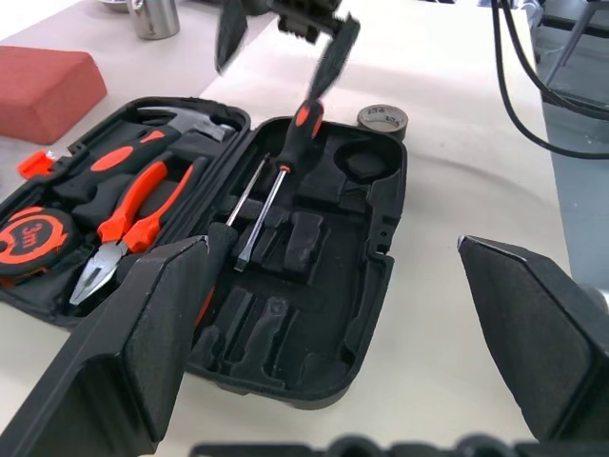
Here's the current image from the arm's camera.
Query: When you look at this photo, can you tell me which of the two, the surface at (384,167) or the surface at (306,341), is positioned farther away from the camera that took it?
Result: the surface at (384,167)
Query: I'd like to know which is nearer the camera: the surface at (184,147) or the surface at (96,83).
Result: the surface at (184,147)
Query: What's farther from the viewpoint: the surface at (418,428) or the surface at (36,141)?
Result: the surface at (36,141)
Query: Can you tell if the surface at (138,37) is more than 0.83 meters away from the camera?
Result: no
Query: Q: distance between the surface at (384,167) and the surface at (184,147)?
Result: 0.179 meters
